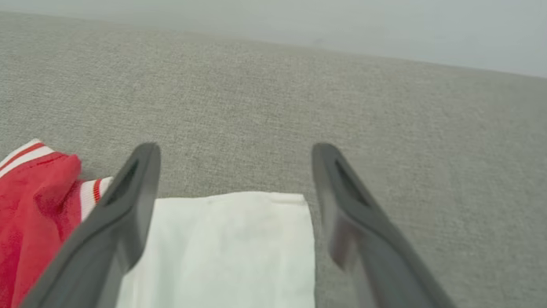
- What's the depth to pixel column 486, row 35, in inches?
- The camera is 20.4 inches from pixel column 486, row 35.
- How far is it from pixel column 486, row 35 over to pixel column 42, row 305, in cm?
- I'd say 58.6 centimeters.
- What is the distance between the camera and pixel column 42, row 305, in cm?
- Estimated at 6.1 centimeters.
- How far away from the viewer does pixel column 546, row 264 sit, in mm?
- The camera is 209 millimeters from pixel column 546, row 264.
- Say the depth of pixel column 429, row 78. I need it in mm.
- Approximately 343 millimeters.
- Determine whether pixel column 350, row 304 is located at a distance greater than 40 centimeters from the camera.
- nope
